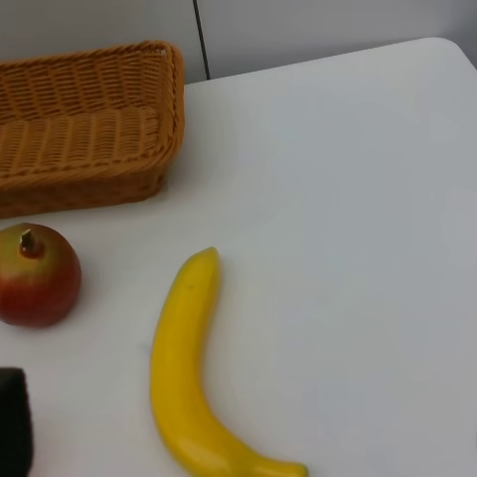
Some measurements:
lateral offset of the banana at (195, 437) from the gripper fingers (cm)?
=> 3 cm to the left
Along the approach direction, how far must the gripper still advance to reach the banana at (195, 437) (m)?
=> Approx. 0.19 m
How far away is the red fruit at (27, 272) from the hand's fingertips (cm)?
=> Approx. 33 cm
